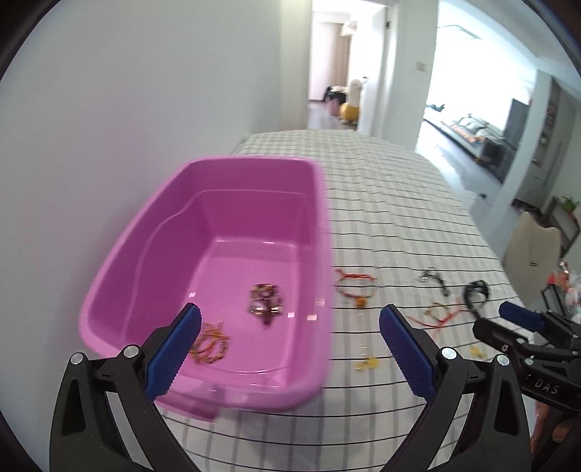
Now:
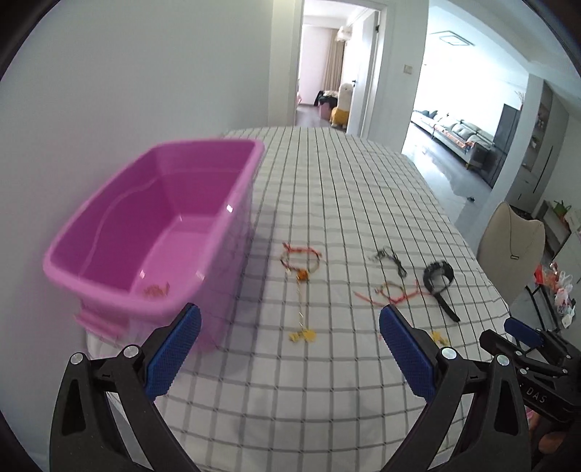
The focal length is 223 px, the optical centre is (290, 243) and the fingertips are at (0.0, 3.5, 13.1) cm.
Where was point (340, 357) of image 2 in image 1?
[402, 380]
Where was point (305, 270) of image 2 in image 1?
[362, 297]
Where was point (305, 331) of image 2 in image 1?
[369, 358]
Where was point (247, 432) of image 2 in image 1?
[322, 460]
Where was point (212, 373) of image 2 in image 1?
[287, 409]
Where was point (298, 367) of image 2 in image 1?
[365, 394]
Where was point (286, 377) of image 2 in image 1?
[355, 404]
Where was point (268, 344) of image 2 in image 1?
[337, 374]
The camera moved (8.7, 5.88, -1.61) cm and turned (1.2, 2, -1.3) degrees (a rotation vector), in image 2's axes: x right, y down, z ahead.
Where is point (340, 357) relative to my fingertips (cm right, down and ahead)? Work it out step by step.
Match in image 1: (402, 380)
Lens distortion: too large to triangulate
Depth: about 29.1 cm
Right of the camera: about 7.4 cm
Down from the camera: about 16.7 cm
Offset = (right, down, depth) - fingertips = (7.4, 16.7, 29.1) - (0.0, 3.5, 13.1) = (7.4, 13.2, 16.0) cm
Is that point where the fingertips would close? no
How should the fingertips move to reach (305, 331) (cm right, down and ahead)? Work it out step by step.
Match in image 1: (369, 358)
Lens distortion: too large to triangulate
Depth: about 32.0 cm
Right of the camera: about 2.2 cm
Down from the camera: about 13.4 cm
Offset = (right, down, depth) - fingertips = (2.2, 13.4, 32.0) - (0.0, 3.5, 13.1) = (2.2, 9.9, 18.9) cm
Is that point where the fingertips would close? no
